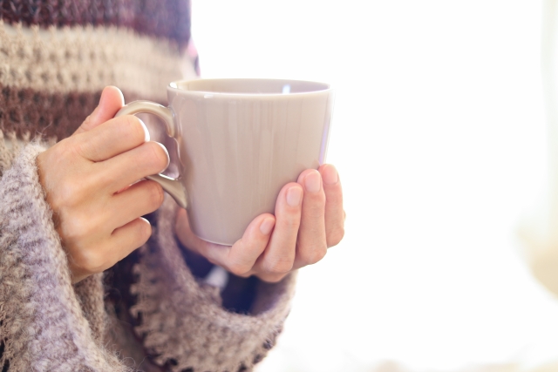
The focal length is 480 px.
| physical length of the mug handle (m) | 0.061 |
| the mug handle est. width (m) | 0.028 |
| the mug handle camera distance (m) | 0.264 |
